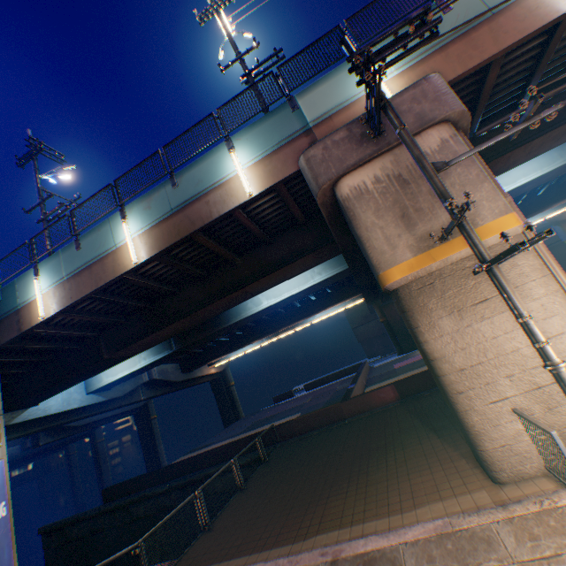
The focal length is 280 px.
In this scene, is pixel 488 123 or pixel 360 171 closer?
pixel 360 171

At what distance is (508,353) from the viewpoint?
5973mm

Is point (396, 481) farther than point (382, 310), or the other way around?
point (382, 310)

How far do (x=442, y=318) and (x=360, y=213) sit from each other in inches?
128

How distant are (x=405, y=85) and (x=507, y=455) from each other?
9698mm

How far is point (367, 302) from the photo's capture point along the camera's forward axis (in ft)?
102

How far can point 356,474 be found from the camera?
8664 millimetres

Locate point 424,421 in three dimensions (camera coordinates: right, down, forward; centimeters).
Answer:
(533, 519, 1062)

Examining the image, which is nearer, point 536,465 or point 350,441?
point 536,465

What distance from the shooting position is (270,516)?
833cm

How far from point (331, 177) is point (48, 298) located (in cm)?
1234

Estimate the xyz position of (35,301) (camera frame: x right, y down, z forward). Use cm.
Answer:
(-1049, 77, 1202)

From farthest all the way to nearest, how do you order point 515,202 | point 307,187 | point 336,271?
point 515,202, point 336,271, point 307,187

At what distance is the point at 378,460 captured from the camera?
29.5ft

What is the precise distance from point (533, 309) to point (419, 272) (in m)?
2.31

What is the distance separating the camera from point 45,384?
51.9ft

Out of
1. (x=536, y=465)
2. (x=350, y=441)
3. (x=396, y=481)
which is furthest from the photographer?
(x=350, y=441)

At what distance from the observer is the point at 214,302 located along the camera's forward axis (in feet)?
43.5

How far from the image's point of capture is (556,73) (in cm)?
982

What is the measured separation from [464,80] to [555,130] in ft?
14.6

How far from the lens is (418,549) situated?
16.3 ft

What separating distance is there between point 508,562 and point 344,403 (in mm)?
11523

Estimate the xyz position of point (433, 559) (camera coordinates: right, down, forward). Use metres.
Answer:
(2.51, 4.59, 4.70)
